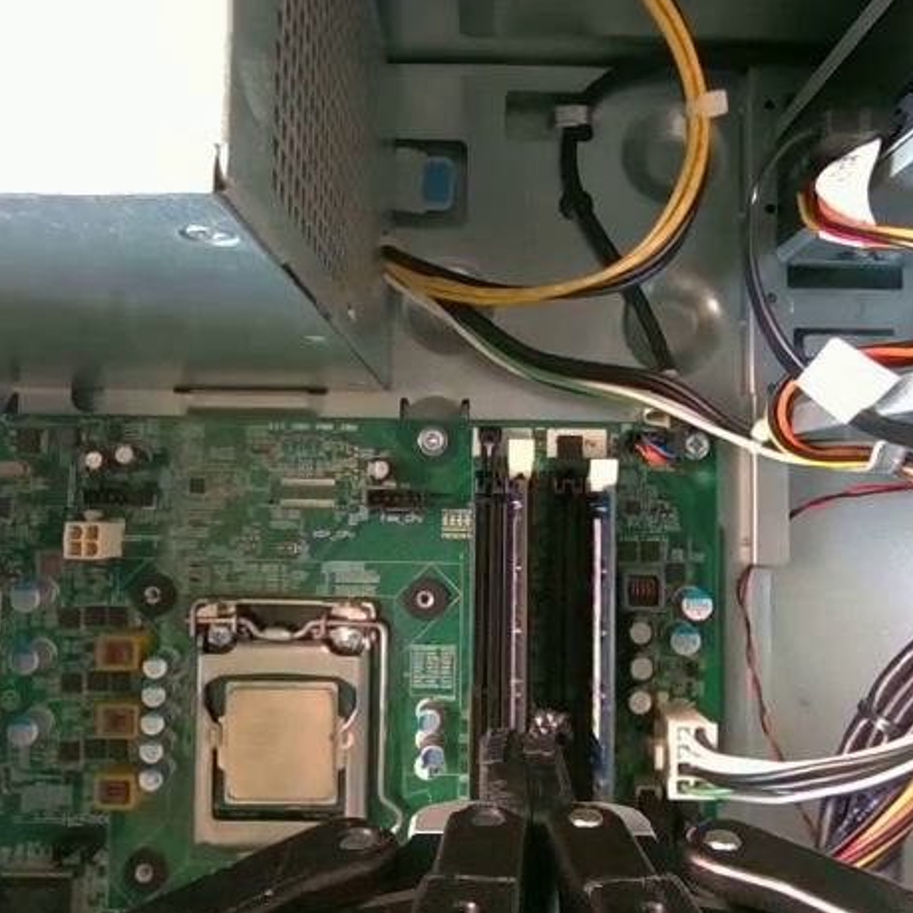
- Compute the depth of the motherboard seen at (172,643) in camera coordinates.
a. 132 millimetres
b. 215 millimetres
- b. 215 millimetres
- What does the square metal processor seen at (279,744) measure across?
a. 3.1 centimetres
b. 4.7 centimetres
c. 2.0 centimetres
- a. 3.1 centimetres
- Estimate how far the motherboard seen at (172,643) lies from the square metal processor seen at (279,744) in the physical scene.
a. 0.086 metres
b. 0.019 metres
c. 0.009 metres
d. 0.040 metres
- d. 0.040 metres
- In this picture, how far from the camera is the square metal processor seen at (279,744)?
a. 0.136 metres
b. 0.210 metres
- b. 0.210 metres
